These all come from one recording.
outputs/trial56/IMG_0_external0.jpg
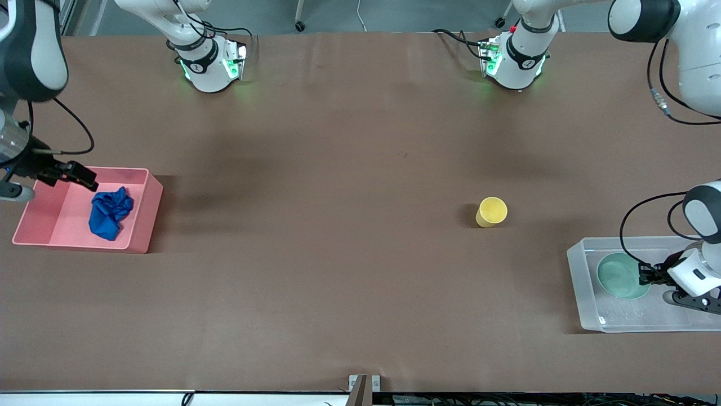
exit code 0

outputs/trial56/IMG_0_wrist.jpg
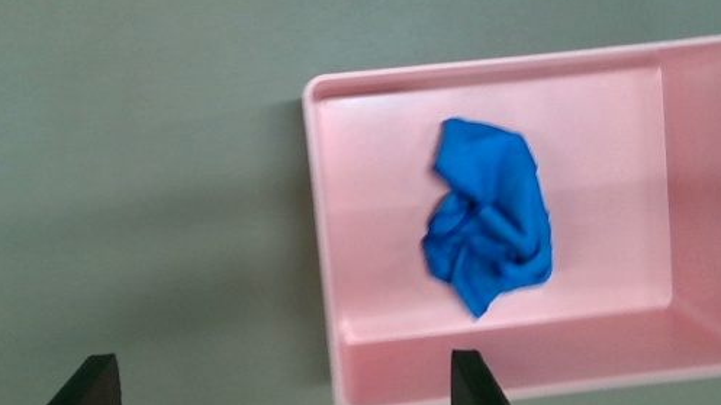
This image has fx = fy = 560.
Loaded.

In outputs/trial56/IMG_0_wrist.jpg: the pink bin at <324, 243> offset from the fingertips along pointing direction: 9 in
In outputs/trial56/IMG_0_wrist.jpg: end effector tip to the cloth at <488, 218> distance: 12 in
